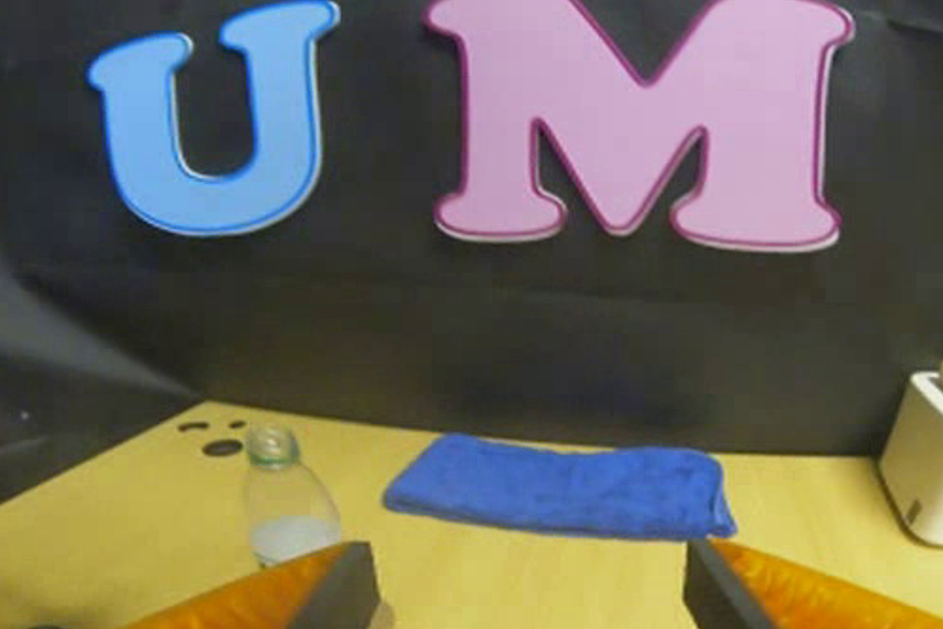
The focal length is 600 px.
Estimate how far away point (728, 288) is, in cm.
59.2
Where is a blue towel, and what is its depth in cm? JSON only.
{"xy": [644, 491], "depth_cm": 62.2}
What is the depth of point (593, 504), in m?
0.605
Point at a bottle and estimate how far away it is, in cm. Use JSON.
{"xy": [290, 510], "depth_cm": 34.1}
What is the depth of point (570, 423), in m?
0.702
